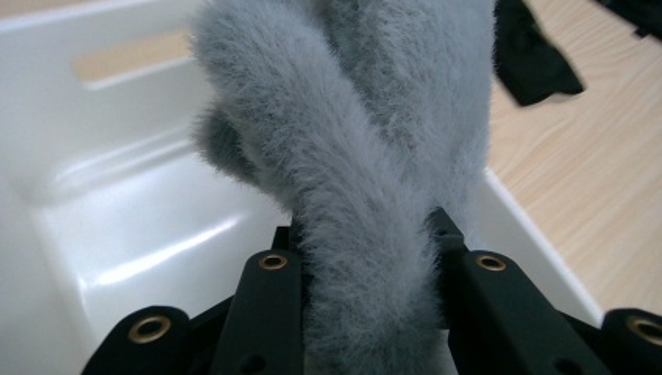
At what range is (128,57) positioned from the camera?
0.254m

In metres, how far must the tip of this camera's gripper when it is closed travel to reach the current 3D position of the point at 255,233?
0.123

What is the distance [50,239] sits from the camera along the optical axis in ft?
0.628

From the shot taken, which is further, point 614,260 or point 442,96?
point 614,260

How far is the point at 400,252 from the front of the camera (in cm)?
7.8

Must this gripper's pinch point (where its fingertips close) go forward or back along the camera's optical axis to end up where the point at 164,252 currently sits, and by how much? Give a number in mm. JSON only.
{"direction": "forward", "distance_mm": 89}

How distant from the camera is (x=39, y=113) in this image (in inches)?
6.71

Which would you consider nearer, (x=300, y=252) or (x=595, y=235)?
(x=300, y=252)

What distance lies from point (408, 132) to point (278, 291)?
53 millimetres

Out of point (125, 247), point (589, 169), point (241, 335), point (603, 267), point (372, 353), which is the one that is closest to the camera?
point (241, 335)

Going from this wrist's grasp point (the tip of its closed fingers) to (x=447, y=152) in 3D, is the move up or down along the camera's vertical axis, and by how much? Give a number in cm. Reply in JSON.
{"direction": "up", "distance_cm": 1.8}

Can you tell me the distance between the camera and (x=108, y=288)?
0.620ft

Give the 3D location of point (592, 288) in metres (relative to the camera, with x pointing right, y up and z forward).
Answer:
(0.202, -0.078, 0.259)

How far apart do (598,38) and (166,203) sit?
515 mm

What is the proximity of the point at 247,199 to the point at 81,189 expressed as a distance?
0.325ft

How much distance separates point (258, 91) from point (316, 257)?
43 millimetres

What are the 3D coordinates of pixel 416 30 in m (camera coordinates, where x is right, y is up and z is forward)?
(0.023, 0.042, 0.090)

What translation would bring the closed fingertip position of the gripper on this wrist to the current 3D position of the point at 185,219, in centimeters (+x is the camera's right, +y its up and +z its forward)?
(-10.2, -1.3, 10.0)

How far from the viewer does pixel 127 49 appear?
25.6cm

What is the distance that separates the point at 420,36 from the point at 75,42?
15.9 cm

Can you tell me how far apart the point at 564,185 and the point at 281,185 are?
303 mm

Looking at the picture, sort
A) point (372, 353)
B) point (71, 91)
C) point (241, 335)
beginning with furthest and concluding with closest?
point (71, 91) → point (372, 353) → point (241, 335)

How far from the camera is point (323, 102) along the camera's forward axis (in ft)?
0.275

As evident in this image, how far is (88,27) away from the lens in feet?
0.505

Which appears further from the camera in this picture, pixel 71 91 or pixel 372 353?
pixel 71 91

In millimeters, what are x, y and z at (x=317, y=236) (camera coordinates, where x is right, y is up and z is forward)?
(-3, -12, 80)

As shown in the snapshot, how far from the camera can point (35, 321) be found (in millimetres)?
152
